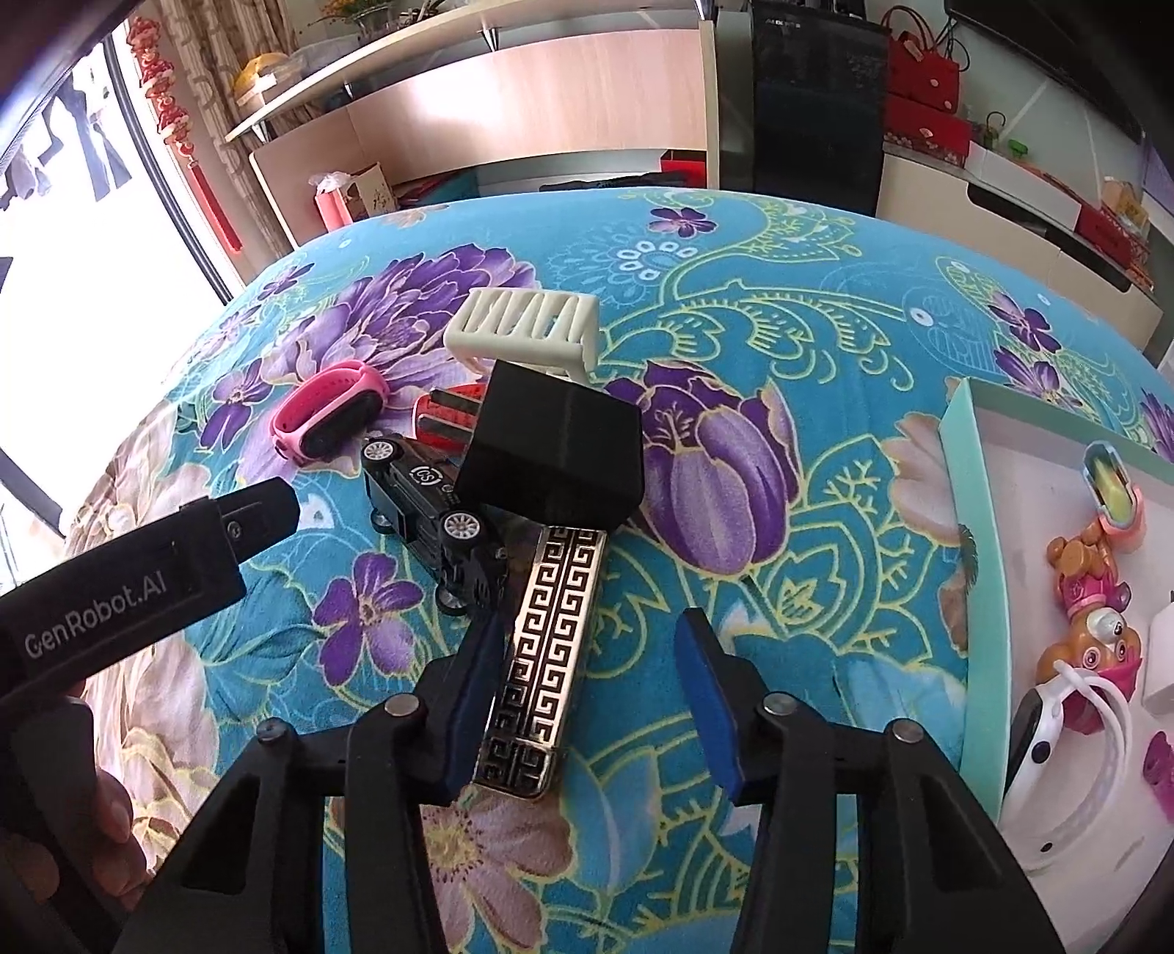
the black charger block real width: 5.0 cm
range the black toy car at pixel x=409, y=478 to the black charger block at pixel x=556, y=448: 4.7 cm
depth order the black toy car vs the flowered blanket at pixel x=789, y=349 - farther: the flowered blanket
